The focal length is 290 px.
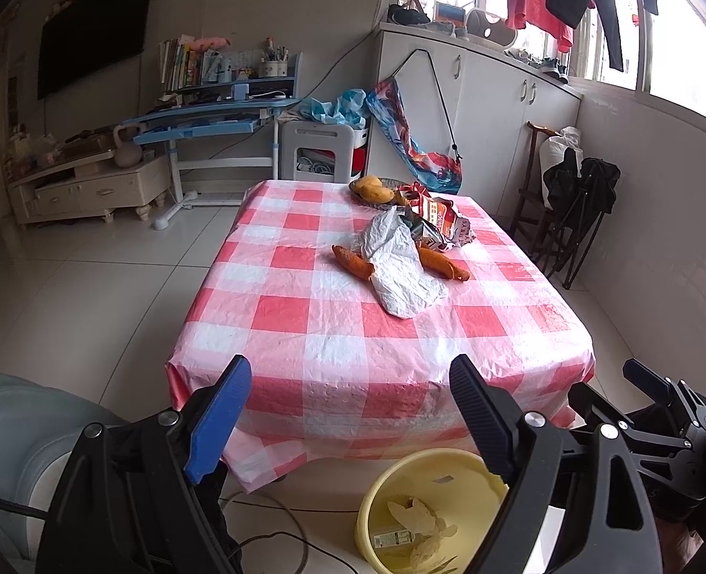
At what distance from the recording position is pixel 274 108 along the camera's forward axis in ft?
3.37

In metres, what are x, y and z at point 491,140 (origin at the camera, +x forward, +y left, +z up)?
(1.265, -0.726, 0.756)

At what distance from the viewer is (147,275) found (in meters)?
0.95

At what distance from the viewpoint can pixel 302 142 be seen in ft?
4.03

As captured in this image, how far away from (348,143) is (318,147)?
0.14 metres

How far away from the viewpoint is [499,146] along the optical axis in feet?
4.21

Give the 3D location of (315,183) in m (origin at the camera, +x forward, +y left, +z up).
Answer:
(0.604, 0.081, 0.224)

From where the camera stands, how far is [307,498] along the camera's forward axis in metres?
0.47

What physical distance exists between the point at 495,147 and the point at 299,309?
1.48m

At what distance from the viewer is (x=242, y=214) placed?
1.530 ft

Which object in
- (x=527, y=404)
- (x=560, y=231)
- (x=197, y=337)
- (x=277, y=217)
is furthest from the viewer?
(x=560, y=231)

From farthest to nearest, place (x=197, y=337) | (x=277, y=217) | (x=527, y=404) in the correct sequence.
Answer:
(x=277, y=217)
(x=527, y=404)
(x=197, y=337)

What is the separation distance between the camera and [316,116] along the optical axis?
1.14 m

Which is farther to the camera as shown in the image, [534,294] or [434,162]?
[434,162]

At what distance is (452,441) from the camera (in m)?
0.35

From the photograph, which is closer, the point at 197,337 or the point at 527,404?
the point at 197,337

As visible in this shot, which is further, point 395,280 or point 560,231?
point 560,231

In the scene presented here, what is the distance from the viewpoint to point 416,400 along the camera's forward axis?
0.843ft

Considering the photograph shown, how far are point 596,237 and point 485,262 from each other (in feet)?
4.25

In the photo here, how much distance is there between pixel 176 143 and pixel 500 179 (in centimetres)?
185.1

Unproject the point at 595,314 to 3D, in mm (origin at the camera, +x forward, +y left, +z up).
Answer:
(1056, -1181, -142)

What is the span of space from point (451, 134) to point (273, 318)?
1.35 m

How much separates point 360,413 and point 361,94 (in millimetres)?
1275
